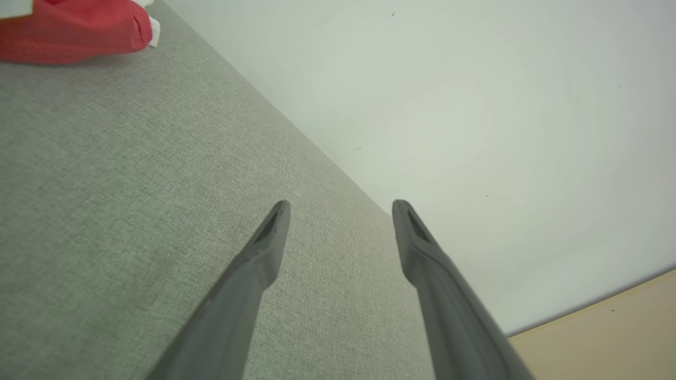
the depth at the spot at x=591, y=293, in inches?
41.6 in.
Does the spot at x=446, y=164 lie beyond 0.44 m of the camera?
Yes.
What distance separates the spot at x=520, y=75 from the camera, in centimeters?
57.8 cm.
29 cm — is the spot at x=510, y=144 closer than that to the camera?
No.
